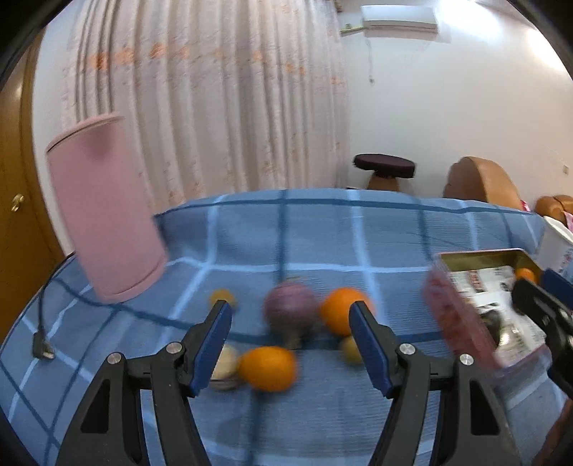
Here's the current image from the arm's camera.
I'm about to grab the purple fruit. How wide is it in cm?

About 4.5 centimetres

From the camera's point of view, which is nearer: the tall pink kettle or the purple fruit?

The purple fruit

What's the distance between the tall pink kettle near (112, 230) and the purple fruit near (291, 304) in cm?

About 21.9 centimetres

